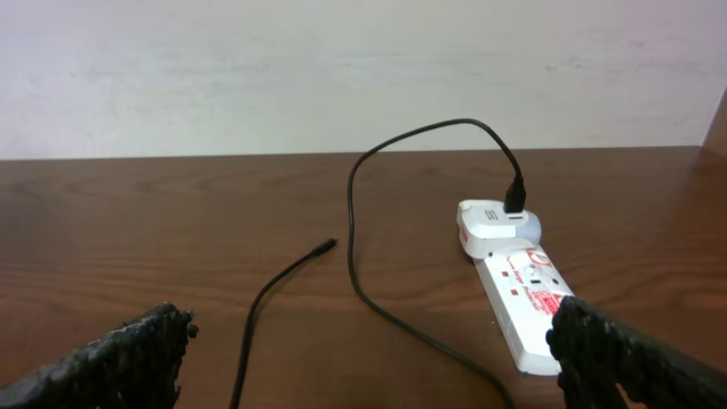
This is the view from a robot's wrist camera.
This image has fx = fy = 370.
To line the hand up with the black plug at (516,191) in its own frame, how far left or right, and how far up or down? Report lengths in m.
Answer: right 0.141 m / down 0.059 m
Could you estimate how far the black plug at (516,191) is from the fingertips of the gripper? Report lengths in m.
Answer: 0.283 m
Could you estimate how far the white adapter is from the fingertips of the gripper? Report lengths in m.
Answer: 0.255 m
